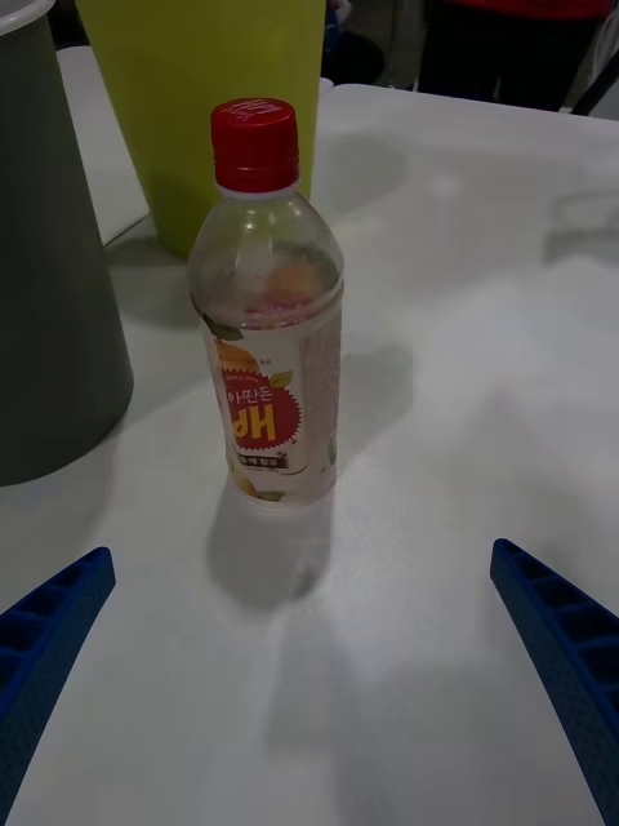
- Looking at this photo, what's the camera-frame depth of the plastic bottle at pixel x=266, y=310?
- approximately 19.9 cm
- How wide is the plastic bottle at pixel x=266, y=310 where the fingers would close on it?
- approximately 6.1 cm
